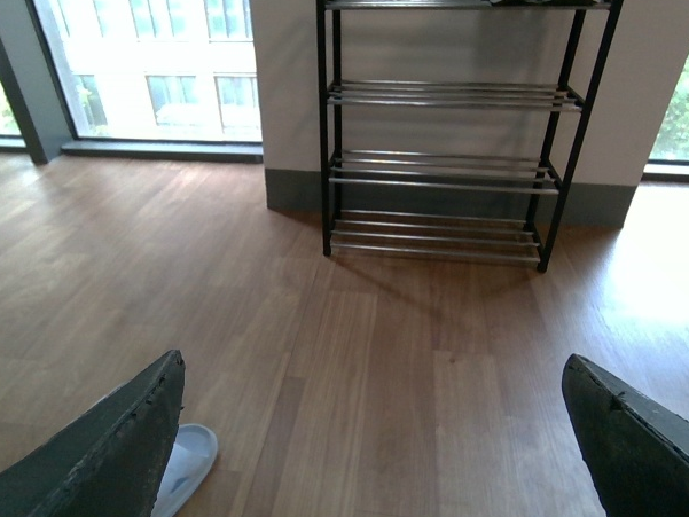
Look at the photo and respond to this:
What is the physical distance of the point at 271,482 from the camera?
2.001 feet

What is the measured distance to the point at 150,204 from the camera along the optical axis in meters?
1.32

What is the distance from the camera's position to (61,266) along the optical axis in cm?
103.5

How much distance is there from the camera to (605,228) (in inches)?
48.69

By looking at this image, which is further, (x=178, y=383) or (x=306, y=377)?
(x=306, y=377)

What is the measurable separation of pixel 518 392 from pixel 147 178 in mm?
1300

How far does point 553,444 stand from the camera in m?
0.66

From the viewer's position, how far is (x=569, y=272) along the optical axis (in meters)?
1.04

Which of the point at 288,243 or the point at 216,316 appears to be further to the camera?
the point at 288,243

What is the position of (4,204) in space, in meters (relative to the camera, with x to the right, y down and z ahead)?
(-0.997, -0.158, 1.308)

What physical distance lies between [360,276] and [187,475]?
537mm

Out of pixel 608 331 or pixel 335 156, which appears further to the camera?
pixel 335 156

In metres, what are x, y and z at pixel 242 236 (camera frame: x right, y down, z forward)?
(-0.263, -0.056, 1.171)

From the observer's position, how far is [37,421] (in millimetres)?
685

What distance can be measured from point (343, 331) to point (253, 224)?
502mm

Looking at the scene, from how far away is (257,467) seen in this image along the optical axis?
2.063ft

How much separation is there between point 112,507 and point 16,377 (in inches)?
34.45

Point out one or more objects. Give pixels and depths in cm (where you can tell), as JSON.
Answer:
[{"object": "slides", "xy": [185, 470], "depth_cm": 61.5}, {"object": "shoe rack", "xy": [444, 94]}]
